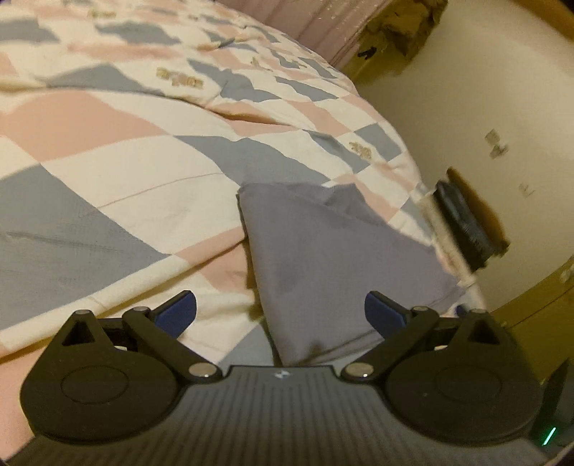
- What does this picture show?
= It shows a black two-fingered gripper in front of a grey piece of cloth lying on a patterned bed cover.
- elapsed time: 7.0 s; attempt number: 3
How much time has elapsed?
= 7.0 s
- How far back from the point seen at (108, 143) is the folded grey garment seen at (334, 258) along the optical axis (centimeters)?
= 7.1
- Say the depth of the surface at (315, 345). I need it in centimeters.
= 18.8
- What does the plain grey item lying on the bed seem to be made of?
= It seems to be made of soft fabric.
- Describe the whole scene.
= A bed is covered with a quilt patterned in cream, pink and grey shapes, and a grey piece of cloth lies near its edge. Two black gripper fingers reach in from the bottom of the view. A pale wall and some dark and brown items are visible beyond the bed on the right.
